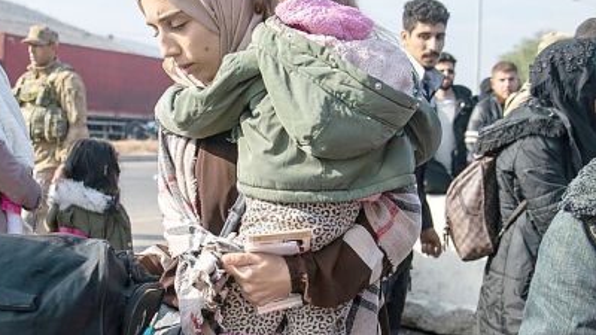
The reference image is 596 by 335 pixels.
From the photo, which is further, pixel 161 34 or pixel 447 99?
pixel 447 99

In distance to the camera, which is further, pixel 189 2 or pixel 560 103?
pixel 560 103

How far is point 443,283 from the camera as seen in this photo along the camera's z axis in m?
6.32

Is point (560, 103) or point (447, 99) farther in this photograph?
point (447, 99)

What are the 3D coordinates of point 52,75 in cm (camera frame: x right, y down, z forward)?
(-216, -81, 690)

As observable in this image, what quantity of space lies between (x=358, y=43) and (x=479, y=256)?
220 cm

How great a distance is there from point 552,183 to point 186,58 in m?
2.04

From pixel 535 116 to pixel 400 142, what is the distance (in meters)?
1.82

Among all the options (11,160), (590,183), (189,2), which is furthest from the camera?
(11,160)

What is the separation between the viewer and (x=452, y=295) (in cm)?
629

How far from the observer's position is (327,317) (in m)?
1.97

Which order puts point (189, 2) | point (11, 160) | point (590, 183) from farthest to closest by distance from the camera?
point (11, 160), point (189, 2), point (590, 183)

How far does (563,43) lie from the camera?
12.2 ft

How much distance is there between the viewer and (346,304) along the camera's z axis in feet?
6.61

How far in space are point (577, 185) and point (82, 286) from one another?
3.48ft

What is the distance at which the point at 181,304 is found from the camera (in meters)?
1.86

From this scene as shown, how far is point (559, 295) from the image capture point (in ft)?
5.36

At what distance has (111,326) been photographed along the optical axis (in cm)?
164

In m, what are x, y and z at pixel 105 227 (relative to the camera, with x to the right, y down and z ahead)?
(-1.07, 0.33, 4.32)

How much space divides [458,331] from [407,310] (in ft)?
1.41

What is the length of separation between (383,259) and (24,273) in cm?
88

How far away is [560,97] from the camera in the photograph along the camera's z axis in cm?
365

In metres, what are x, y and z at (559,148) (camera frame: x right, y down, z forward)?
(1.18, -0.09, 3.57)
